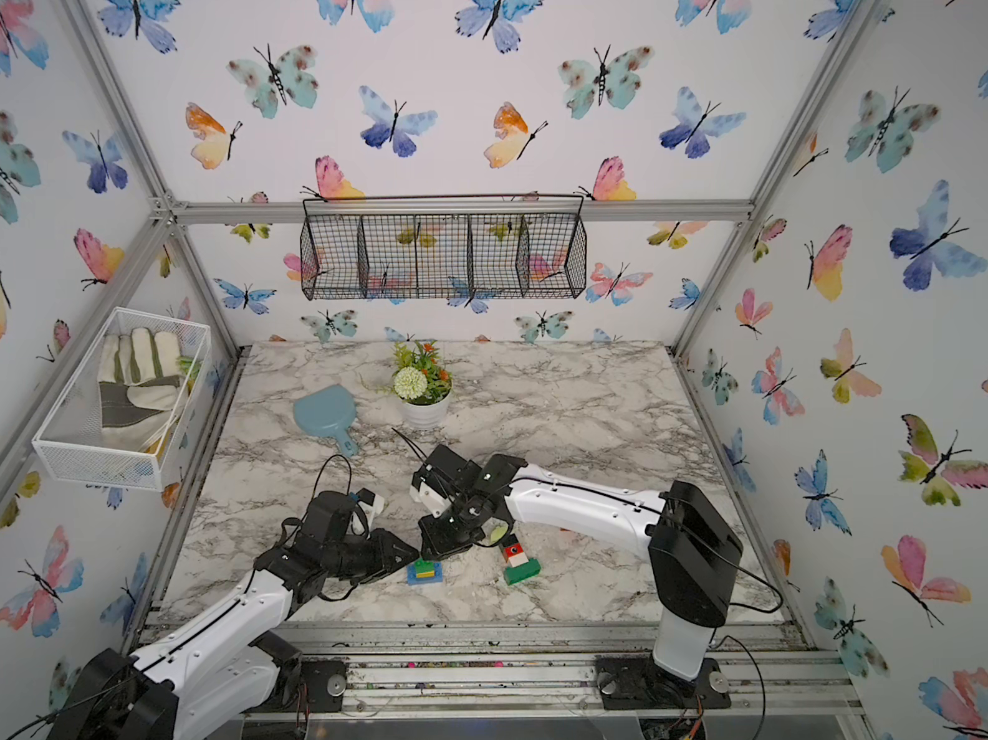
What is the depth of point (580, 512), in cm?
53.4
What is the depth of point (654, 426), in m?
1.09
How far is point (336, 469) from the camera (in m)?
1.01
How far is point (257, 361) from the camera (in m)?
1.22
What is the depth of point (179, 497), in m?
1.03
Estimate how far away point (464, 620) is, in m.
0.83
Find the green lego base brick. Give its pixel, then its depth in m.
(517, 573), 0.852 m
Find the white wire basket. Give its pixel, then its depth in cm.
(144, 390), 76.7 cm
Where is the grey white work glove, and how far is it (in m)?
(144, 390), 0.767 m
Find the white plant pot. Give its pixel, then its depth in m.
(417, 414), 1.032 m
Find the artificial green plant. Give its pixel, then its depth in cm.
(419, 379), 93.3 cm
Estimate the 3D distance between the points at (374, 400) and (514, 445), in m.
0.35
